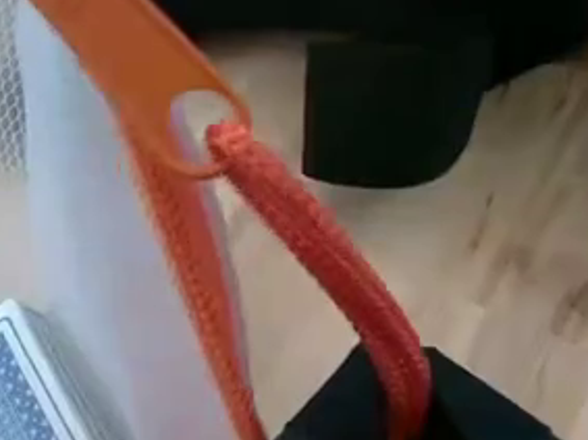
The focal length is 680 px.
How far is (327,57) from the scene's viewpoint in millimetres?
225

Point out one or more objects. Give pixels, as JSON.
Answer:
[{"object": "orange cord", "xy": [316, 266]}]

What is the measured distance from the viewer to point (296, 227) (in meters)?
0.074

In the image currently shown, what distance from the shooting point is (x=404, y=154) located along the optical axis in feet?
0.699

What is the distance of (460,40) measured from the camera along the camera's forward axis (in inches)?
8.29

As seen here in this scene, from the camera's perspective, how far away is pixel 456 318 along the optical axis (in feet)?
0.701

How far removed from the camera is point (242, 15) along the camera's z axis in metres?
0.304

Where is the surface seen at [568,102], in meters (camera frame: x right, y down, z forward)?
(0.105, -0.045, 0.257)

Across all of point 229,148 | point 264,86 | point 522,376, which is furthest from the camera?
point 264,86

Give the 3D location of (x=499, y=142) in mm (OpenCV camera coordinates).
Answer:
(78, -29, 254)

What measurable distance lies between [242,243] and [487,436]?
0.615 feet

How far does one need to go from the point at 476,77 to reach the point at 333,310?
0.289 feet

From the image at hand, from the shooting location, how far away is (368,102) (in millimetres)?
213

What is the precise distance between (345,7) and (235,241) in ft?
0.321

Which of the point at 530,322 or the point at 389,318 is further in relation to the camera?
the point at 530,322

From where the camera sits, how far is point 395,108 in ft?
0.687
